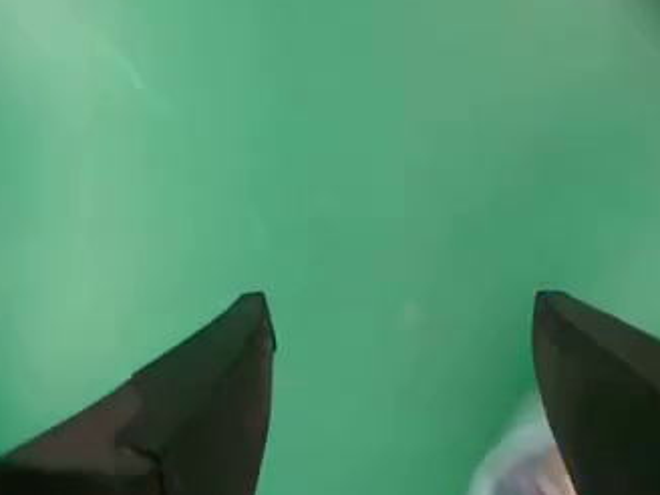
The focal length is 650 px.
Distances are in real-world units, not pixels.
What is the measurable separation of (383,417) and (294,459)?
1.74 inches

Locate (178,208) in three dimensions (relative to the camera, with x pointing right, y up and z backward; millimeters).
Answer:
(-62, 16, -269)

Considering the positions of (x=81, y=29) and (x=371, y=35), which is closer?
(x=371, y=35)

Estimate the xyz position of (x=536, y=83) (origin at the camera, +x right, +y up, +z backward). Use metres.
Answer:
(0.070, 0.055, -0.217)

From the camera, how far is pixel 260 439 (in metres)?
0.10

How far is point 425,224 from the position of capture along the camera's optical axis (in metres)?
0.24

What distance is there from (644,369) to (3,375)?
12.22 inches

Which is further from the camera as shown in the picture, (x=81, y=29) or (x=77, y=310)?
(x=77, y=310)

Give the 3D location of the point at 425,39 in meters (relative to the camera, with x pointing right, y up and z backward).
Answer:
(0.034, 0.073, -0.226)

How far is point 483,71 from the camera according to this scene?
0.729 feet

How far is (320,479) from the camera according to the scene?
0.887 feet

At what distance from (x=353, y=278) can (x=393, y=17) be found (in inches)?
3.81

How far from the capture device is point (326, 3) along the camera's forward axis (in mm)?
235

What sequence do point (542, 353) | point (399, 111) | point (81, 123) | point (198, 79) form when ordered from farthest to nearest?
1. point (81, 123)
2. point (198, 79)
3. point (399, 111)
4. point (542, 353)

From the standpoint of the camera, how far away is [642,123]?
20.9cm

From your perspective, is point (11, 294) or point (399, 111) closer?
point (399, 111)

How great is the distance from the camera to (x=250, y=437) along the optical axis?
8.9cm

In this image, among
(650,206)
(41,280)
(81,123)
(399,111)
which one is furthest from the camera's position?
(41,280)

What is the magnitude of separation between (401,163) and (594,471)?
0.16 m

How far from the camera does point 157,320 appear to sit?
28.2 cm

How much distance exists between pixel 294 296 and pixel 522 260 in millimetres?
88

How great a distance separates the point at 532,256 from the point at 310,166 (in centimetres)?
8.7

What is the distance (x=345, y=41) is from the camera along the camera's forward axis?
23.5 centimetres
